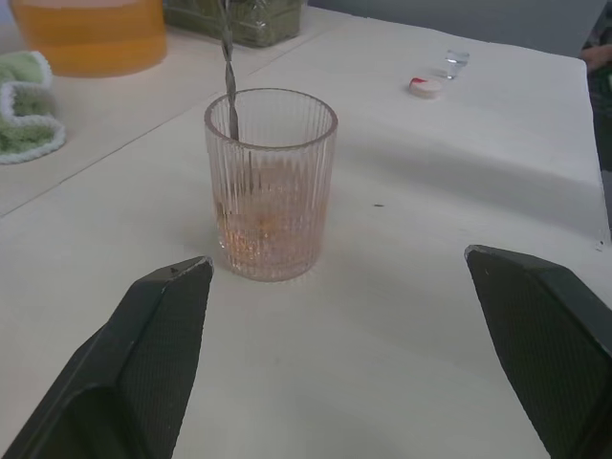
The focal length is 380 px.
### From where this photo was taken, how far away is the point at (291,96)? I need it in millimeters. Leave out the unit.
219

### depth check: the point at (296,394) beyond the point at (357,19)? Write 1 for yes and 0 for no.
0

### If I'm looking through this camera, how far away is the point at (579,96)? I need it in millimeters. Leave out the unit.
474

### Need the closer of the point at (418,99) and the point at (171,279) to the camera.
point at (171,279)

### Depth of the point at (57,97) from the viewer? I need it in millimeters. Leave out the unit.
394

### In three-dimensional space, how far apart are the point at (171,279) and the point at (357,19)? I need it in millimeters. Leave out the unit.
722

